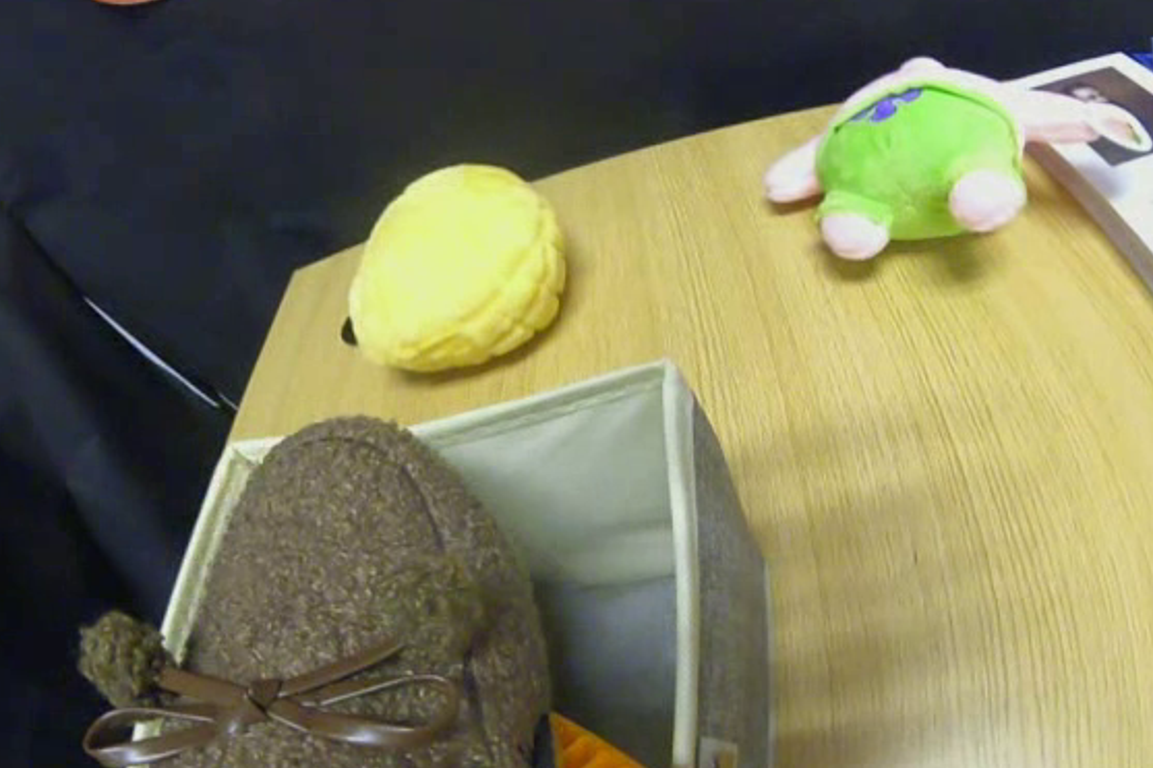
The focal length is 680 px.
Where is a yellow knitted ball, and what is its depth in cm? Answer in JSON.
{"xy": [464, 268], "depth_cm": 41.7}
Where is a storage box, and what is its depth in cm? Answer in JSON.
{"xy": [593, 464], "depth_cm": 23.0}
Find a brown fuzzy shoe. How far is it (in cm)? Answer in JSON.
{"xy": [355, 698], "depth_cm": 11.8}
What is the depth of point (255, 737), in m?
0.110
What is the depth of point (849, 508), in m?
0.312
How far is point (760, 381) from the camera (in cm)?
38.0
